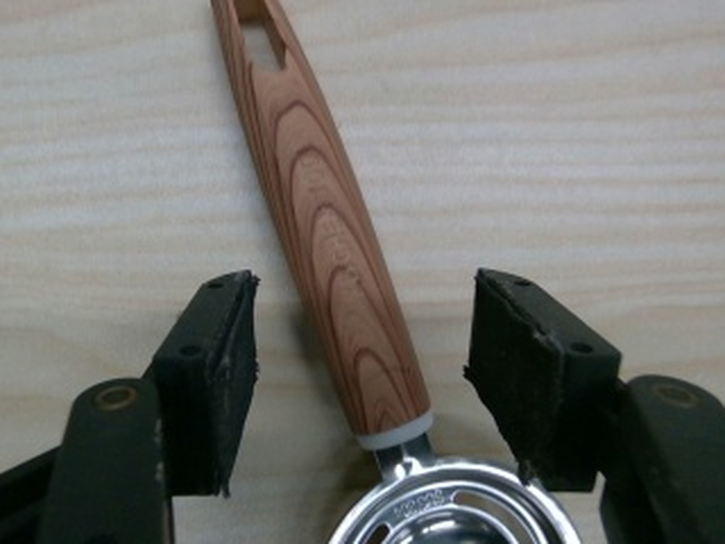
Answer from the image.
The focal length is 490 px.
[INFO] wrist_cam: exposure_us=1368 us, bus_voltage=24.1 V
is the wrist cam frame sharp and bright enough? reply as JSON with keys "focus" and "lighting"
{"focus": "slightly soft", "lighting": "adequate"}
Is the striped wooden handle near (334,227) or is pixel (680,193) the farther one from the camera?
Pixel (680,193)
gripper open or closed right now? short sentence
The gripper is open.
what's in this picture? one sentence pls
A kitchen utensil with a wood-grain handle and a round slotted metal head lies on a pale wood-grain surface between two black gripper fingers.
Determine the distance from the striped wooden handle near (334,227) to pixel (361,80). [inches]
About 2.1 inches
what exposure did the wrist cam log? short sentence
The logged exposure was 1368 us.
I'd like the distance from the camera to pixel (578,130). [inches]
About 6.4 inches
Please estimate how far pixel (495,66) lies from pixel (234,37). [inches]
About 3.2 inches
